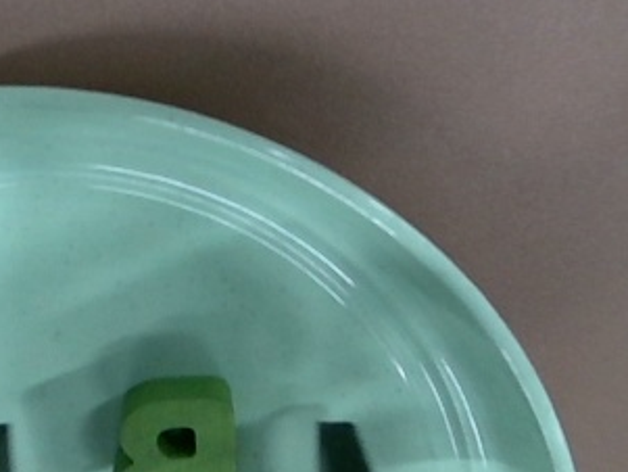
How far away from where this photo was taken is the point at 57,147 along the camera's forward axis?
0.137m

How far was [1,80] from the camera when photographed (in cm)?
14.0

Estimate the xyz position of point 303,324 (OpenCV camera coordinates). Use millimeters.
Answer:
(-2, 17, 159)

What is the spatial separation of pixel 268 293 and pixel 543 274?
0.054 meters

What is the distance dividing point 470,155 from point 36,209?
0.267 feet

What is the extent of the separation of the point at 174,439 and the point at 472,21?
9.7 cm

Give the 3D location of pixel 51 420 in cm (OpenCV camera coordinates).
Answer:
(-5.3, 3.7, 16.1)

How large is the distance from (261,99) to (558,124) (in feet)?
0.181

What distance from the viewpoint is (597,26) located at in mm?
149

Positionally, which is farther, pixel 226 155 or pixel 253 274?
pixel 253 274

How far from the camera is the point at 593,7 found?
147 millimetres

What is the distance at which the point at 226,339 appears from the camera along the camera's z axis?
159 mm

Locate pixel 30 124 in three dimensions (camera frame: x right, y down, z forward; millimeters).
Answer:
(-47, -18, 127)

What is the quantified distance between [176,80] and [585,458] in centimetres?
11.5

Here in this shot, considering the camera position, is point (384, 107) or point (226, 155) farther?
point (384, 107)

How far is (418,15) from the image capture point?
14.5 cm

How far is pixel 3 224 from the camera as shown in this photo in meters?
0.146

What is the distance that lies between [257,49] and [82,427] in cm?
8.3

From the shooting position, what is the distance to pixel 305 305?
157 millimetres

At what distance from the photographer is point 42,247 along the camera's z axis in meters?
0.148

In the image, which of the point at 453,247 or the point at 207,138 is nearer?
the point at 207,138
